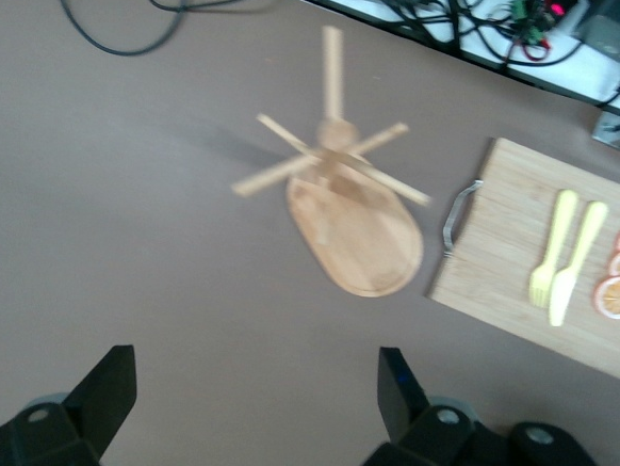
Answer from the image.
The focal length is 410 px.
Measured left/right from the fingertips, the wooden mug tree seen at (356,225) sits 4 inches to the right.
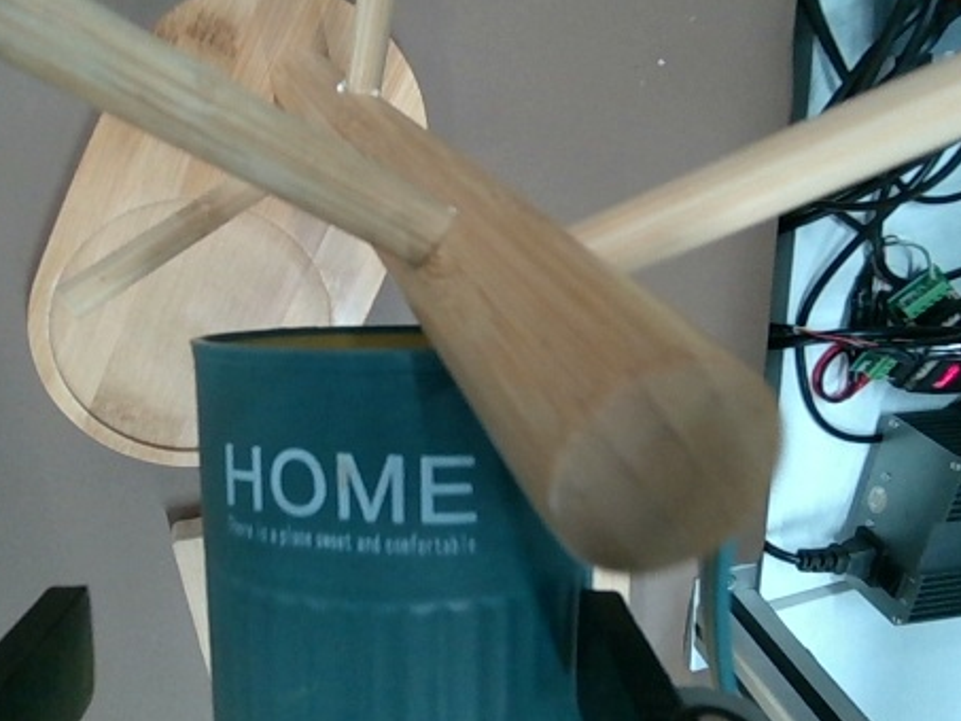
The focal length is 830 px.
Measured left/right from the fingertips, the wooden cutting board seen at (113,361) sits 4 inches to the left.
